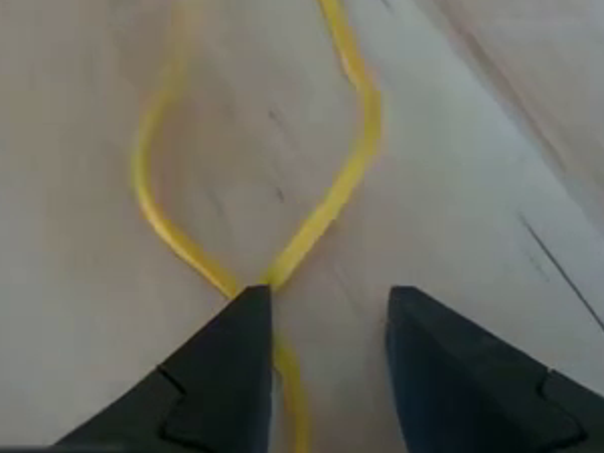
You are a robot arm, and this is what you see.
What's the z-distance of the spot at (9, 21) from the camera?
About 119 mm.
Estimate depth: the spot at (578, 357).
About 104 mm.
Using depth, how far is the spot at (347, 337) from the spot at (460, 170)?
About 35 mm.
